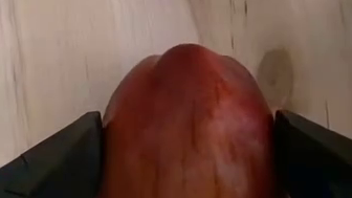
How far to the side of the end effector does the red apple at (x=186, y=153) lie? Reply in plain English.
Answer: Relative to the jaws, the side-to-side position of the red apple at (x=186, y=153) is 0.2 inches to the left.
